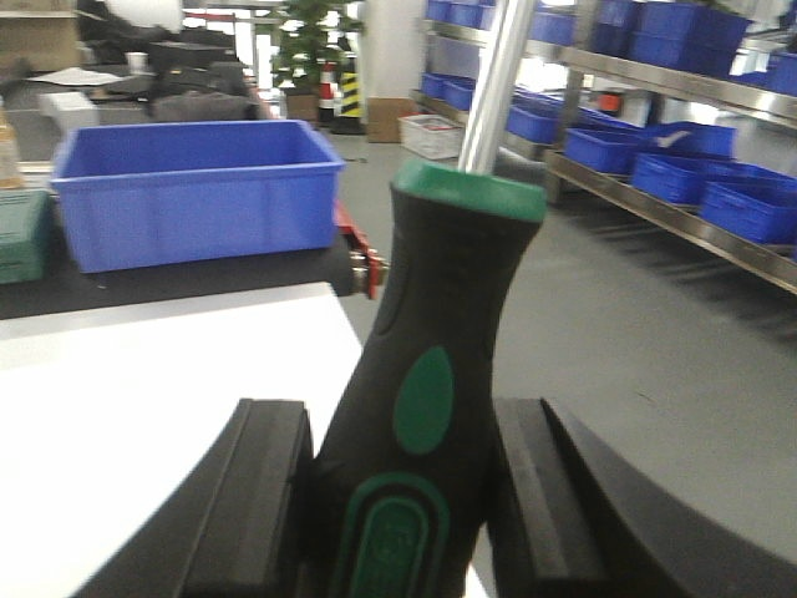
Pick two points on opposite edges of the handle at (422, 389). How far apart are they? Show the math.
True size ~ 2.3 cm
Edges: (352, 376), (490, 403)
Size in the image = sqrt((490 - 352)**2 + (403 - 376)**2) = 141 px
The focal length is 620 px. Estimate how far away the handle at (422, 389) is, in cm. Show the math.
Depth = focal length * true size / size in the image = 620 * 2.3 / 141 = 10.1 cm
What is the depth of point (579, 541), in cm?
7.9
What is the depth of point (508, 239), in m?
0.10
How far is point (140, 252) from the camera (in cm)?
105.6
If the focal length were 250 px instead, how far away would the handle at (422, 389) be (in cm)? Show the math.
Depth = focal length * true size / size in the image = 250 * 2.3 / 141 = 4.1 cm
